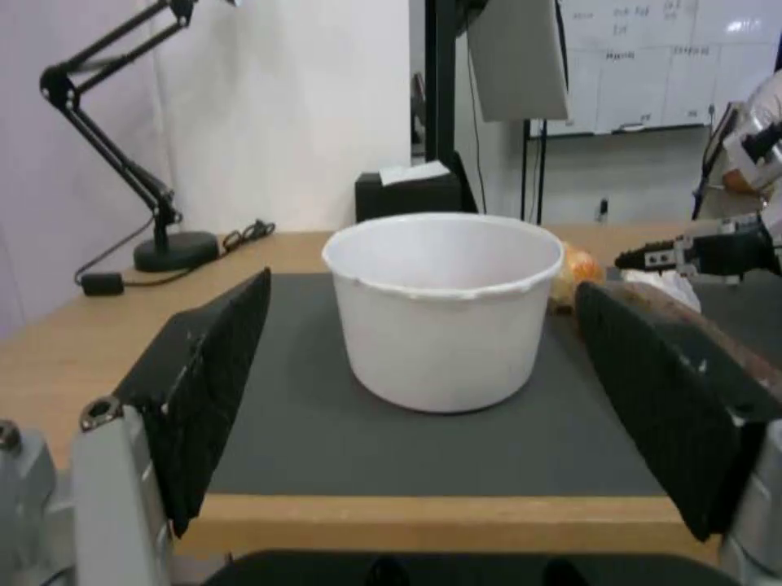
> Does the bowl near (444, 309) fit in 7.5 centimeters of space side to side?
No.
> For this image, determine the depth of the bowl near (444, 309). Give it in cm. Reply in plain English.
In camera coordinates, the bowl near (444, 309) has a depth of 28.9 centimeters.
